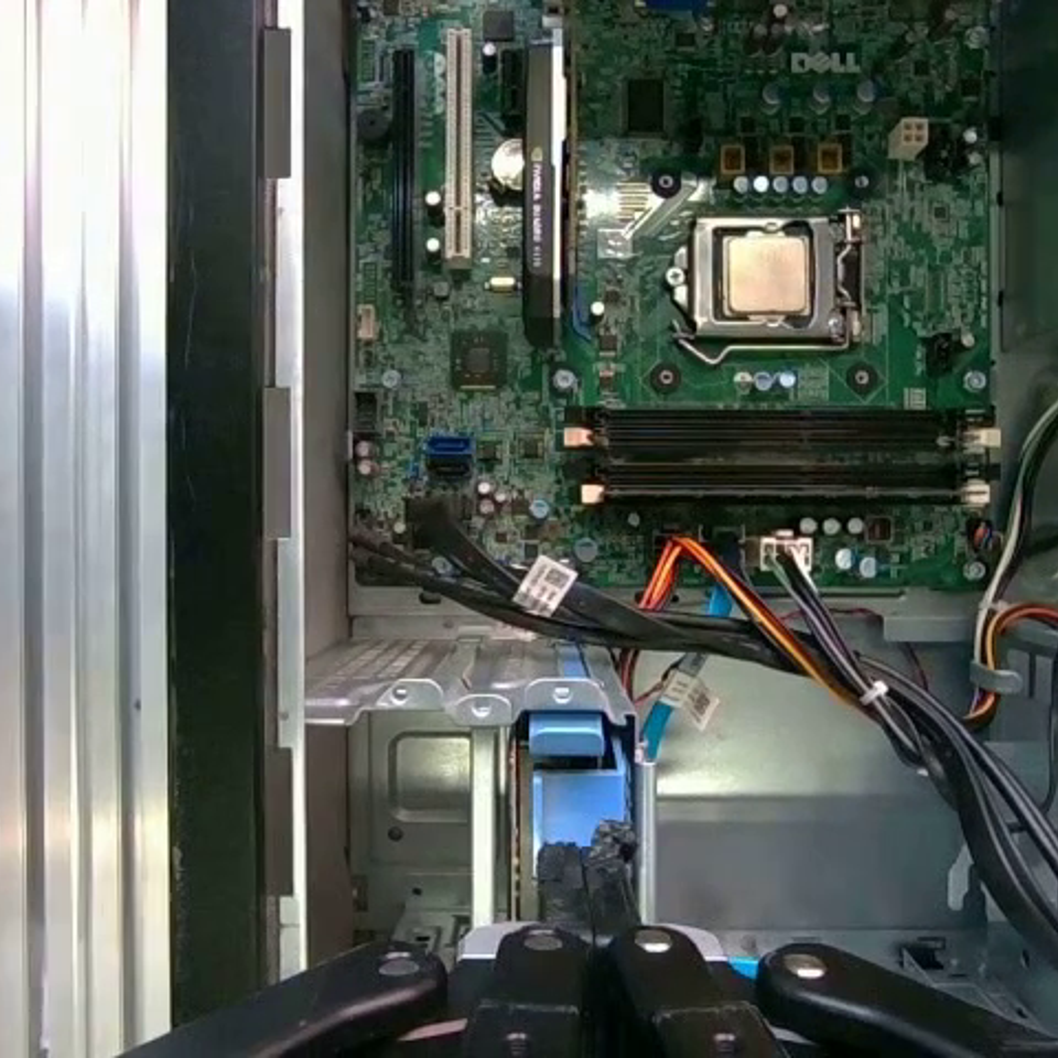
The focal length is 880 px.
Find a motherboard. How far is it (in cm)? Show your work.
Pixel: (673, 236)
Edge pixels: (355, 295), (988, 295)
Apparent size = 988 - 355 = 633 px
Real size: about 24.3 cm
Depth = focal length * real size / apparent size = 880 * 24.3 / 633 = 33.8 cm
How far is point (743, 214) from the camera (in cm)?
33.1
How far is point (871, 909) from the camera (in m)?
0.35
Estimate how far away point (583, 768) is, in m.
0.20
